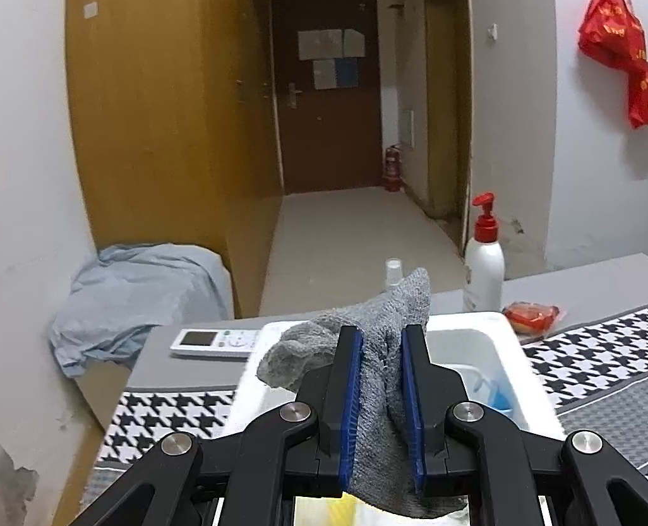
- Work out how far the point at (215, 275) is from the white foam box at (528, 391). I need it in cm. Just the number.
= 129.6
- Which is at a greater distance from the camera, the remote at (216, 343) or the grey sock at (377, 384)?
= remote
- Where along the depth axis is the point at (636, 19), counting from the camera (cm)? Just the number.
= 91.3
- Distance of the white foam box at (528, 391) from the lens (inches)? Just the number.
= 7.3
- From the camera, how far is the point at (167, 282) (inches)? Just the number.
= 48.1
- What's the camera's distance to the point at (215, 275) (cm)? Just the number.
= 137.7
